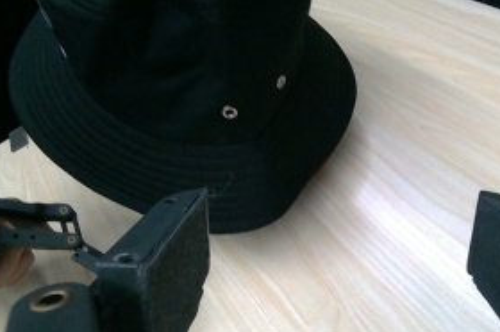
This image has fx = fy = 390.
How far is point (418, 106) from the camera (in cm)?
36.3
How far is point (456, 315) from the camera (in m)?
0.255
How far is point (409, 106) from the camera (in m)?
0.365
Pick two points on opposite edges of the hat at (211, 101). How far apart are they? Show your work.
Physical span ≈ 25.9 cm
Edges: (13, 101), (354, 101)
Span in pixels = 354 - 13 = 341 px
